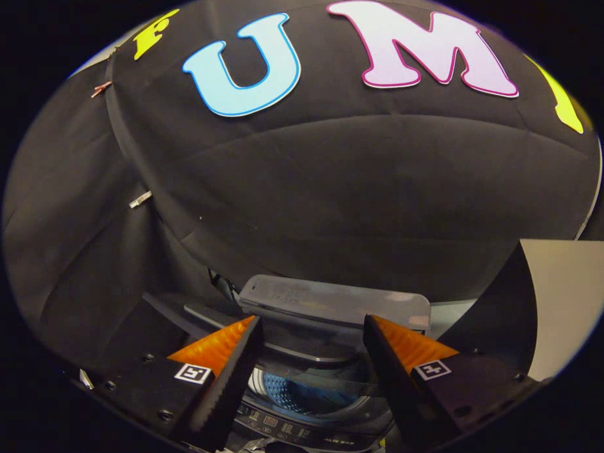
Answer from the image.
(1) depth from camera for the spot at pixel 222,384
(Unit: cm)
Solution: Approximately 6.0 cm.
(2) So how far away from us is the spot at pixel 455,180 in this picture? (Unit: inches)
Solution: 14.4 in.
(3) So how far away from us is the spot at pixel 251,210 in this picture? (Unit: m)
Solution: 0.667 m, roughly.
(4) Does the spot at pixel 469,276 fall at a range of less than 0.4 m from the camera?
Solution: no
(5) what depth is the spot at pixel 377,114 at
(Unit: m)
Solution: Roughly 0.343 m.
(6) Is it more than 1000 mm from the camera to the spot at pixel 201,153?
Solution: no
